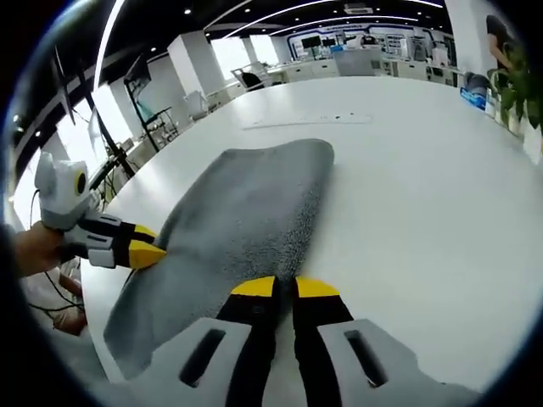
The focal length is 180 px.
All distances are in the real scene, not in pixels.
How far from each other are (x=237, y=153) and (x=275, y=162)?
7.5 cm

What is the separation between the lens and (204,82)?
326.2cm

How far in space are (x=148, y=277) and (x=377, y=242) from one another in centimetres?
22.3

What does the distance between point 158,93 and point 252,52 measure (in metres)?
3.431

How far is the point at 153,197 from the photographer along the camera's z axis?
0.310 m

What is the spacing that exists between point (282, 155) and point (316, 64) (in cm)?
255.0

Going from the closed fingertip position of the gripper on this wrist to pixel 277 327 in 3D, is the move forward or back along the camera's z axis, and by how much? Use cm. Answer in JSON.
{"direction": "back", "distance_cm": 2.9}

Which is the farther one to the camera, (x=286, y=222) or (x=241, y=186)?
(x=241, y=186)

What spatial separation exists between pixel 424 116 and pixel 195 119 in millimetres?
3263

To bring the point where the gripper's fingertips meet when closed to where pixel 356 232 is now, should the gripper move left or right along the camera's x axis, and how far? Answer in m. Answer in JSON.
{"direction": "right", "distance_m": 0.052}

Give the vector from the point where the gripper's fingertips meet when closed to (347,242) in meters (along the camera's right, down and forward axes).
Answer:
(0.043, -0.020, 0.007)

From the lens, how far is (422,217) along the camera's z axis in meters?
0.124

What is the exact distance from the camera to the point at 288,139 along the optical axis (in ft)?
0.967

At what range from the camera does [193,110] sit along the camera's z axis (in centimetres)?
268.2

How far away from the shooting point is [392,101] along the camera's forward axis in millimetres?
327

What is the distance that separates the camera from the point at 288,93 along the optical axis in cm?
58.9

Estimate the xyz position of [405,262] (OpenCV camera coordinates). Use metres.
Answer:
(0.095, 0.048, 0.105)

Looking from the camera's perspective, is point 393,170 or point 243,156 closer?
point 393,170

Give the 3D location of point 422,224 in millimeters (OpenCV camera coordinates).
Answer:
(123, 23, 119)

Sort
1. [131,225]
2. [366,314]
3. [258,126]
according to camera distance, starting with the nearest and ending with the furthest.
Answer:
[366,314] → [131,225] → [258,126]

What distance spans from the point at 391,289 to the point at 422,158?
0.171m

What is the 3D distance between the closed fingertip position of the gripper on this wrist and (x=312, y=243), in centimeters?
2.9

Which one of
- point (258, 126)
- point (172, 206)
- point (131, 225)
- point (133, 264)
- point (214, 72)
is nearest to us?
point (133, 264)

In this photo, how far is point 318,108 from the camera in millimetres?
381

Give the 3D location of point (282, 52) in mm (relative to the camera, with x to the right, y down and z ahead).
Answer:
(95, -5090, 4760)

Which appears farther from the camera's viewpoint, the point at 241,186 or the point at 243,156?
the point at 243,156

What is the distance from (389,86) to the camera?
438 mm
